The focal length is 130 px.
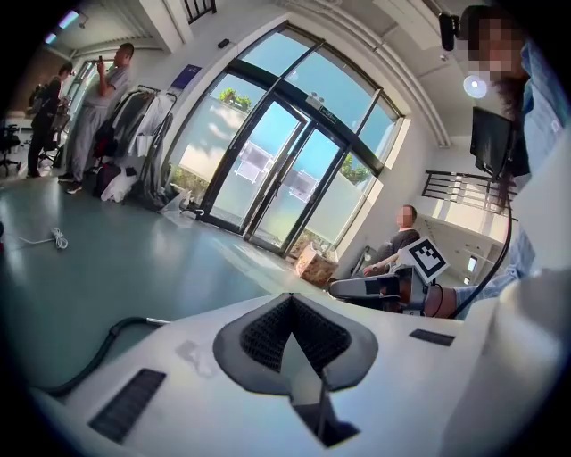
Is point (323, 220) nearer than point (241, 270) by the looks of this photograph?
No

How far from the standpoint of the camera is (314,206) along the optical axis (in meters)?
2.315

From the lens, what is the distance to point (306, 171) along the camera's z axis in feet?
7.077

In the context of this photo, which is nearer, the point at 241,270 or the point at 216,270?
the point at 216,270

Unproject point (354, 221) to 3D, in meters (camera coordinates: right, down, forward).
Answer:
(1.292, -0.097, 2.482)

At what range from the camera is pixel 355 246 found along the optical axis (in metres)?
2.428

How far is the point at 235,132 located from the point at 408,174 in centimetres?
330.6

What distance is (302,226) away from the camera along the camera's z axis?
7.787 ft

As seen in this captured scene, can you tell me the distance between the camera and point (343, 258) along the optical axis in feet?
8.041

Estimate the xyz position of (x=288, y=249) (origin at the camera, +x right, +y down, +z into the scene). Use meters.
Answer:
(0.001, 0.421, 2.464)

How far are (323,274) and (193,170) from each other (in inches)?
110.07

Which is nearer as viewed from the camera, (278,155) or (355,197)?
(278,155)

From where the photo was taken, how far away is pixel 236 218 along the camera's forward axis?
2.165 metres

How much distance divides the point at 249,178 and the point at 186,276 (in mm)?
1614

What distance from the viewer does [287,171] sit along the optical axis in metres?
2.076

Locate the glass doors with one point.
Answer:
(260, 162)

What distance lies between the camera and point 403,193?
2246 millimetres

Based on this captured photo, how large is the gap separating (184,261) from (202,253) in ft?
0.929
